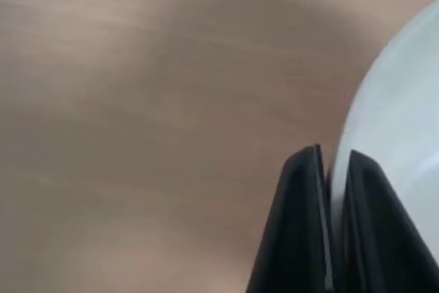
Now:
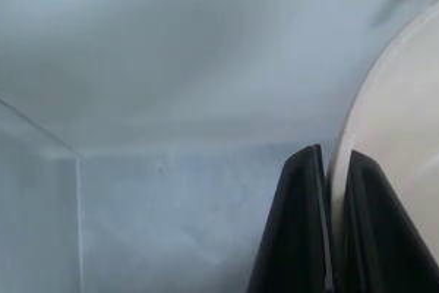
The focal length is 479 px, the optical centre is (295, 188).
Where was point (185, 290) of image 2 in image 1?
out of view
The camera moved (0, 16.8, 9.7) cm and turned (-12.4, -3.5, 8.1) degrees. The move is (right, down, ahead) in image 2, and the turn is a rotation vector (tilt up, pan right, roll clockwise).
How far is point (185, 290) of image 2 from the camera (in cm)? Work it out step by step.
Match in image 1: out of view, so can't triangulate
Depth by eye ≈ 79.9 cm
